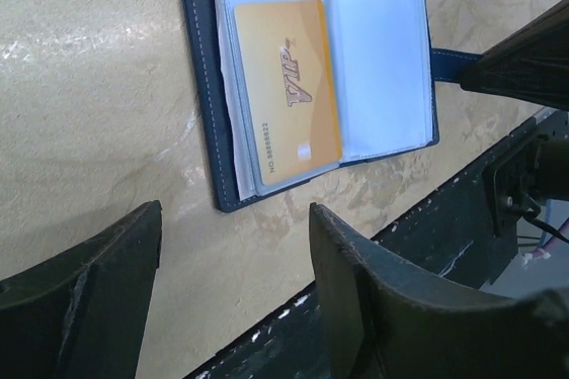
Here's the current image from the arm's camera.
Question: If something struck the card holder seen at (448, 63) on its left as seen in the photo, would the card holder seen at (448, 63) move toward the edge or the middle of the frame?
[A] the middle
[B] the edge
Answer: [B] the edge

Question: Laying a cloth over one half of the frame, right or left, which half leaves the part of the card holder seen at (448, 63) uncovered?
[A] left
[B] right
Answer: [A] left

